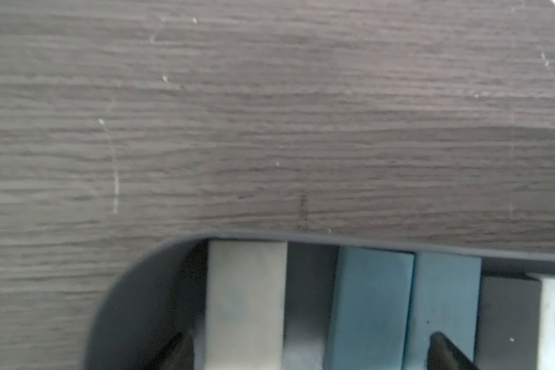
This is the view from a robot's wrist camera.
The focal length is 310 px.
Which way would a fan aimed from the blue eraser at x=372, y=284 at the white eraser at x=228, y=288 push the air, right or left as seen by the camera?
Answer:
left
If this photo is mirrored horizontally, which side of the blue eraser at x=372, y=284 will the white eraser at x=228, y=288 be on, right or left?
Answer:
right
